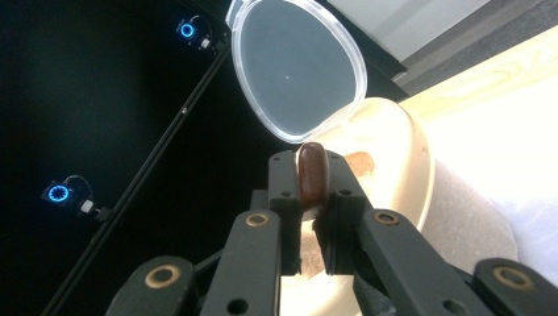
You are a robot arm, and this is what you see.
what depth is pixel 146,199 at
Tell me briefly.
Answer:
Close to 1.141 m.
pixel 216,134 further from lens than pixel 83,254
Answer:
yes
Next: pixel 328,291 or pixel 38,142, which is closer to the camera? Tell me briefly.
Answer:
It looks like pixel 328,291 is nearer.
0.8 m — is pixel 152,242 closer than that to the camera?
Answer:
no
